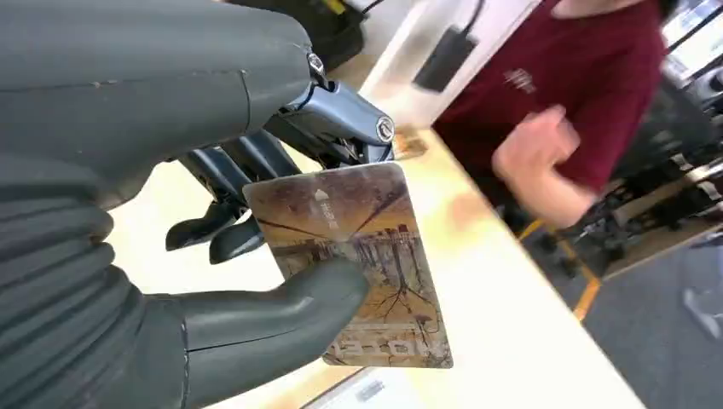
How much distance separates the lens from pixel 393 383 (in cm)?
33.1

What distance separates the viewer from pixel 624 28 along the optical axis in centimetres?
56.7

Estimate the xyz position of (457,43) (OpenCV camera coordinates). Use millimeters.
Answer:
(112, -205, 454)

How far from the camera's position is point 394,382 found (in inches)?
13.06

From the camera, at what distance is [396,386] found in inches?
13.03

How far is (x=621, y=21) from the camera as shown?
0.57 metres

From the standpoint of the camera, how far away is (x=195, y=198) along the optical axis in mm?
327

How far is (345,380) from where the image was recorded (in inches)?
12.20

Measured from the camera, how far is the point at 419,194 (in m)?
0.54

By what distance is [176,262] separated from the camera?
0.29 m

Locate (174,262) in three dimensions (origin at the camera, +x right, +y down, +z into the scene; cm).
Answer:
(-15.3, 4.5, 28.7)
